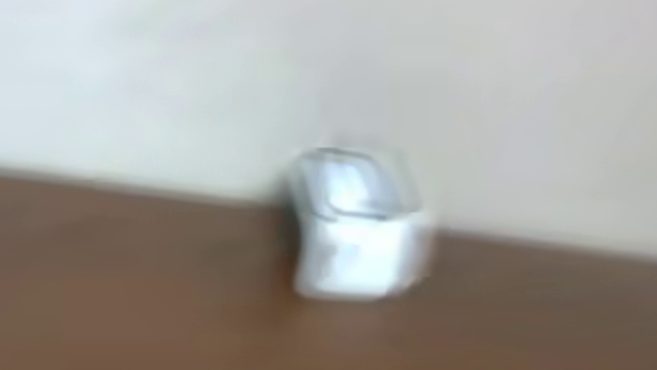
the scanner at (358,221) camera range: 20 inches
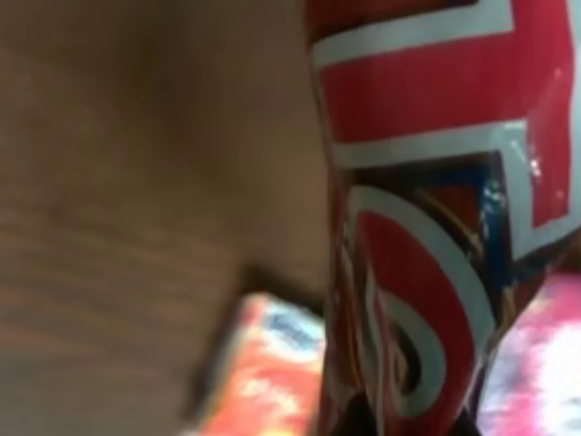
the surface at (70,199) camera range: 13 inches
